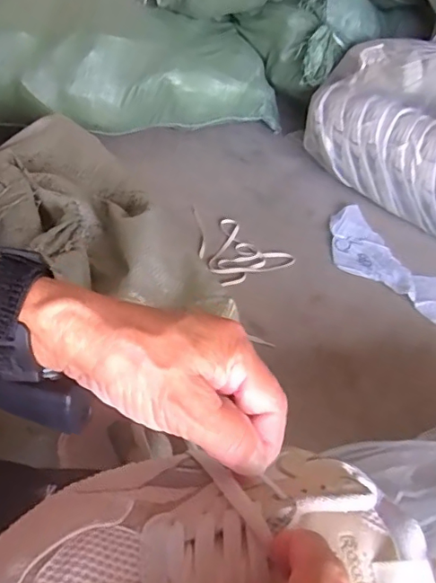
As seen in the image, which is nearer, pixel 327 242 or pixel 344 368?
pixel 344 368

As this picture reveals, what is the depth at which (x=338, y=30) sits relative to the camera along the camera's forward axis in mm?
1101

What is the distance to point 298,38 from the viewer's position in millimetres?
1132

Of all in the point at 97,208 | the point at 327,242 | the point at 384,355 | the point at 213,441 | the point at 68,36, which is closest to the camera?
the point at 213,441

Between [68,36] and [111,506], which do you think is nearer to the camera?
[111,506]

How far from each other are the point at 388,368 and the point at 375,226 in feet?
1.089

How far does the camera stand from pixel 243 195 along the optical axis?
3.661ft

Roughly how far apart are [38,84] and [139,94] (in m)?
0.234

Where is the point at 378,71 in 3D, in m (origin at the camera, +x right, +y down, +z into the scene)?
(0.317, -0.439, 0.986)

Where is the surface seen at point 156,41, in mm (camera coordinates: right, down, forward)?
(-143, -582, 1113)

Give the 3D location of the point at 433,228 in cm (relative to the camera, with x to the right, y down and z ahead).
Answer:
(39.8, -12.3, 97.4)

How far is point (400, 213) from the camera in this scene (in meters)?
1.019

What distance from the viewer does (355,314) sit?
0.907 metres

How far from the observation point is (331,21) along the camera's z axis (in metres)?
1.104

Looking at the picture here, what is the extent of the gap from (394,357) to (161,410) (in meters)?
0.680

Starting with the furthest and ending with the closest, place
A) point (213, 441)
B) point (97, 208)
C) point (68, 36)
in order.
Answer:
point (68, 36) > point (97, 208) > point (213, 441)

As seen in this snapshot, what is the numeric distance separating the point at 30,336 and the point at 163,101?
3.286 ft

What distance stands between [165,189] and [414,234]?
0.508m

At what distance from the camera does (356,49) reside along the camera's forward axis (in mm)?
1034

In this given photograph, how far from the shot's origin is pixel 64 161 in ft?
2.709

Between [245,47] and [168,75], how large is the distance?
280mm

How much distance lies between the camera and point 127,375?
23.4 centimetres

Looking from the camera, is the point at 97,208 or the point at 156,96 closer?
the point at 97,208
